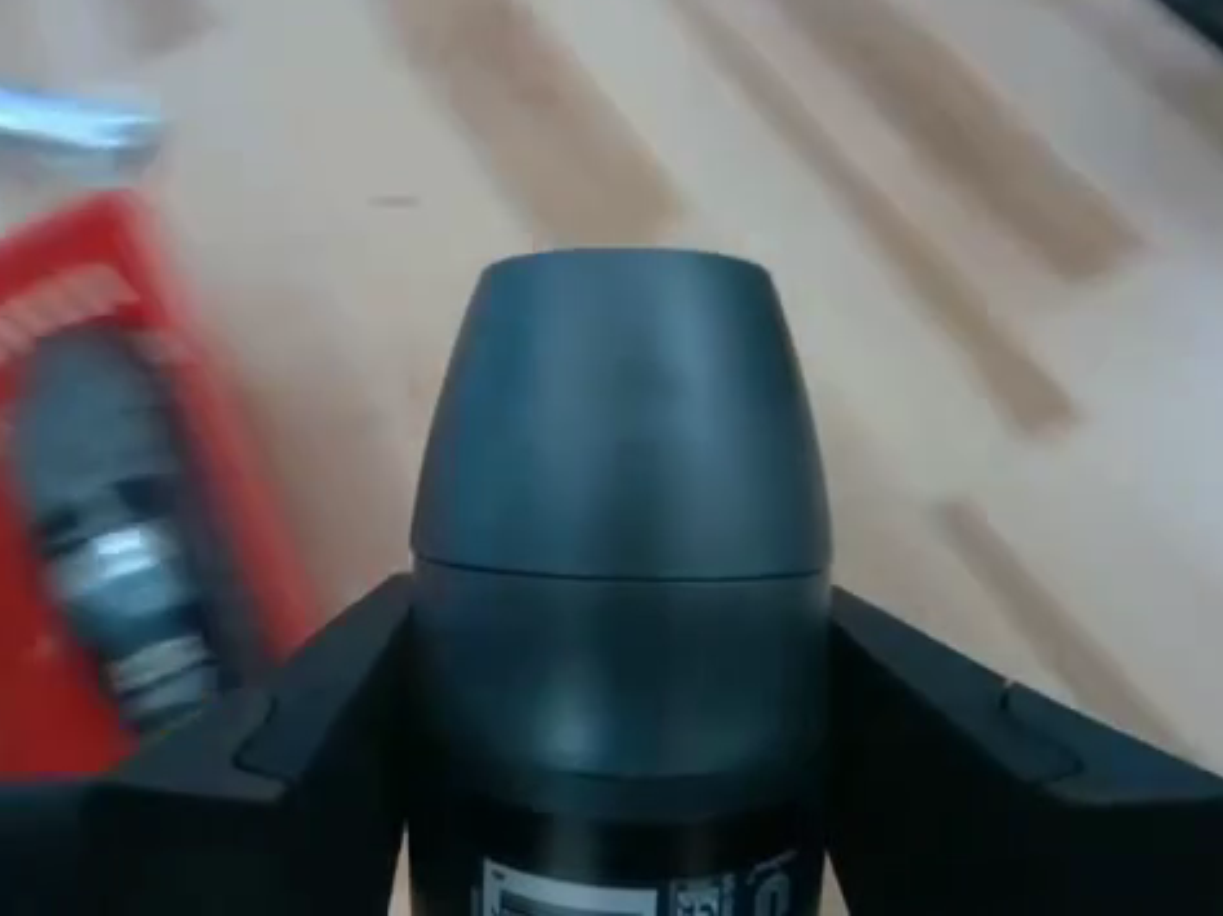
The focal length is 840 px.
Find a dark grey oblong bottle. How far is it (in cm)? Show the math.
Position in the image: (621, 523)
Opposite edges: (417, 582), (828, 582)
Apparent size = 828 − 417 = 411 px
True size ≈ 4.2 cm
Distance = focal length × true size ÷ apparent size = 840 × 4.2 ÷ 411 = 8.6 cm
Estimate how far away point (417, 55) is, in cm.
26.4
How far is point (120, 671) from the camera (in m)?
0.177
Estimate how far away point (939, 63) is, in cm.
23.5
